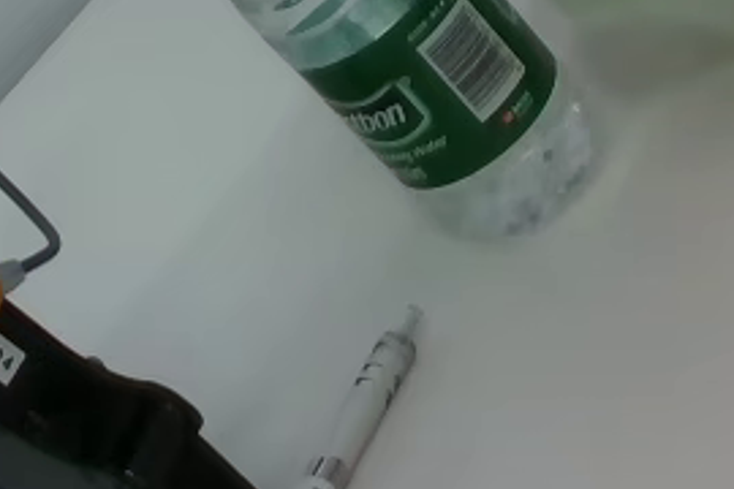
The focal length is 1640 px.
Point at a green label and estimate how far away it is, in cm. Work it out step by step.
Position in the image: (447, 91)
Edge pixels: (367, 144), (516, 12)
Apparent span = sqrt((516 - 367)^2 + (144 - 12)^2) = 199 px
Real span: about 5.6 cm
Depth = focal length * real span / apparent span = 1640 * 5.6 / 199 = 46.2 cm
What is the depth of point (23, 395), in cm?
39.0
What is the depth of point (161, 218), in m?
0.660
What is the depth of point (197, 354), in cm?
56.4
